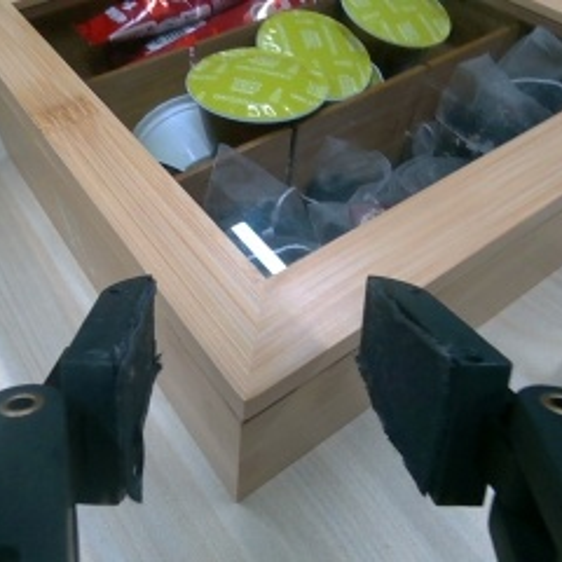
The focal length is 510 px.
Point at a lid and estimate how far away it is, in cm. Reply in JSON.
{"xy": [247, 83], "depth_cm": 18.8}
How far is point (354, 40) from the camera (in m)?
0.23
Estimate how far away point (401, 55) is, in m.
0.23
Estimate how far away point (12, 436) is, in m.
0.06
